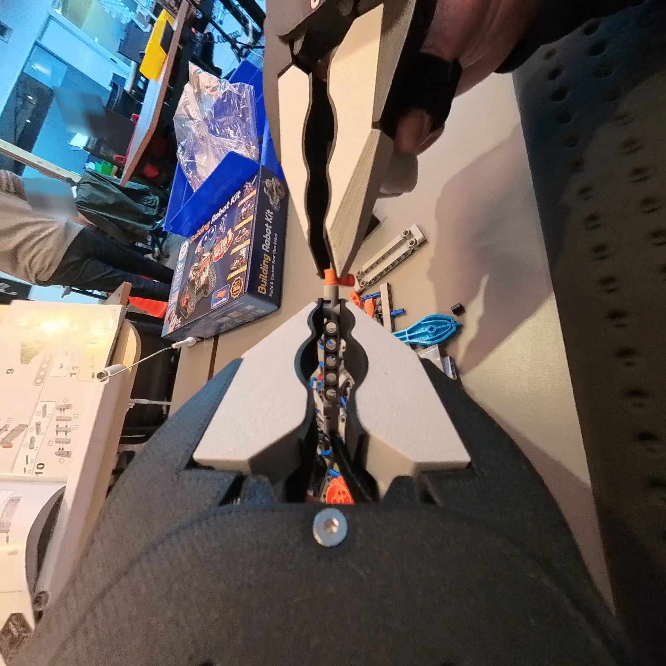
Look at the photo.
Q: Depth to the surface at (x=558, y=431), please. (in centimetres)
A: Somewhere near 17.7 centimetres.
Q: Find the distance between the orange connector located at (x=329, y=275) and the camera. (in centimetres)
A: Roughly 14.4 centimetres.
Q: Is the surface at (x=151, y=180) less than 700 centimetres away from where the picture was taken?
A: yes
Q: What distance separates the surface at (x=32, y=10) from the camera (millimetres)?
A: About 4441 millimetres.
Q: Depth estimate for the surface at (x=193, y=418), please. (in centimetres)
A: The depth is 7.3 centimetres.
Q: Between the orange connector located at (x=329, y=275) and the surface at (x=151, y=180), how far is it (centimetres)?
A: Roughly 330.7 centimetres.
